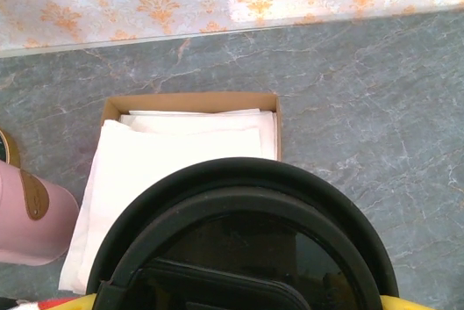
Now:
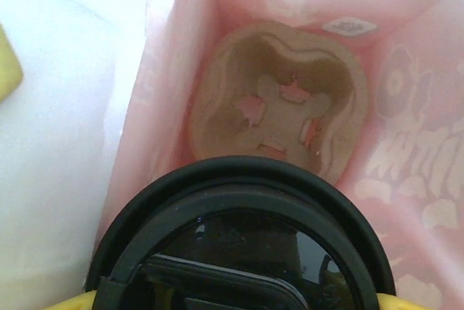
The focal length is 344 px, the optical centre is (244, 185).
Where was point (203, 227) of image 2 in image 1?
moved
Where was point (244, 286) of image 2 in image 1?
moved
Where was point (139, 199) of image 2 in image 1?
on the gripper
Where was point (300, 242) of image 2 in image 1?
moved
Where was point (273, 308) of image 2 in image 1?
moved
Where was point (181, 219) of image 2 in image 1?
moved
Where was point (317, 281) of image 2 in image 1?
moved
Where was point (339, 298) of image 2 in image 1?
moved
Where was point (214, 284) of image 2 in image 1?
moved
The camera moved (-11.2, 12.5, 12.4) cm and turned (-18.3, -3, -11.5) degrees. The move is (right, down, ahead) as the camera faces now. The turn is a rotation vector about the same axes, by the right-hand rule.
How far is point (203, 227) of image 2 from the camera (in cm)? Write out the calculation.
Match in image 1: it moved, so can't triangulate
Estimated depth ~ 8.2 cm
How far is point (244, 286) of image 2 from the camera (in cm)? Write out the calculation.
Match in image 1: it moved, so can't triangulate
Estimated depth ~ 7.7 cm
